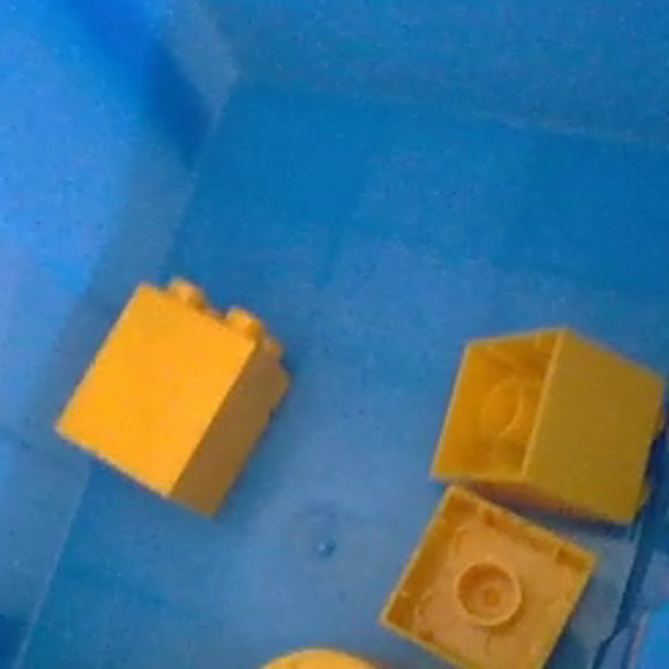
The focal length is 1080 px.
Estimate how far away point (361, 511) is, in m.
0.243
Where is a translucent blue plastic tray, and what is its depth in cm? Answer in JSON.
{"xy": [424, 47], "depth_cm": 23.7}
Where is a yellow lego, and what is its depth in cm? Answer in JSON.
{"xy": [176, 402], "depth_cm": 22.8}
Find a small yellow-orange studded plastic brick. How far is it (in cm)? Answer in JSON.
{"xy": [490, 588], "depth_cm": 21.9}
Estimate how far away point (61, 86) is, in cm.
21.5
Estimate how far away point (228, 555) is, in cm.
25.0
